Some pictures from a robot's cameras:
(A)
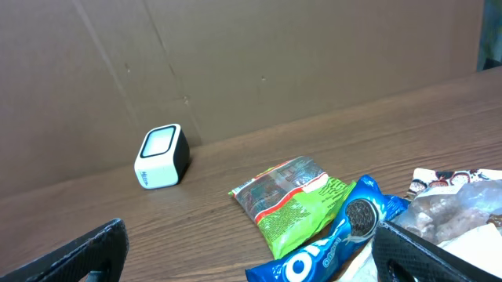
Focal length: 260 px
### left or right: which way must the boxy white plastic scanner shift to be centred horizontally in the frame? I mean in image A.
right

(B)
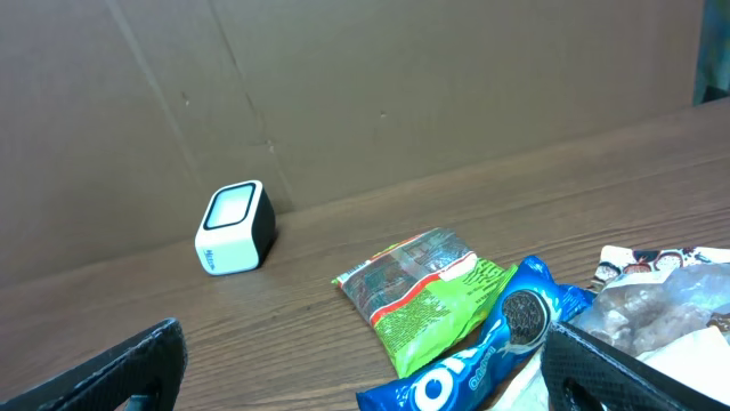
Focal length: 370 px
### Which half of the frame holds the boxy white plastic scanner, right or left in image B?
left

